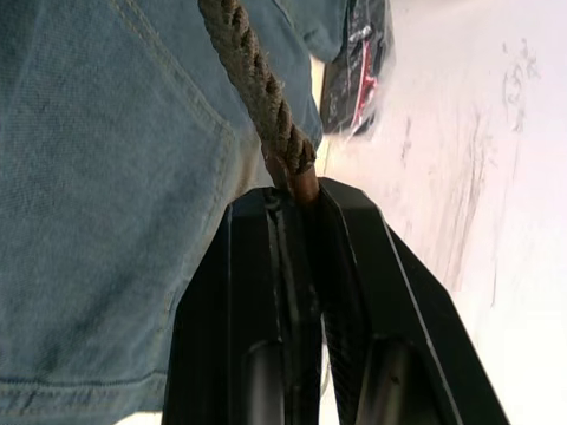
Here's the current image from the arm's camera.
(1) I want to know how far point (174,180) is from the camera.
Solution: approx. 23.3 centimeters
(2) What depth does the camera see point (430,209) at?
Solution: approx. 63.0 centimeters
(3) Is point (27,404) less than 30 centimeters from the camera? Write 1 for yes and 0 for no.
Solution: 1
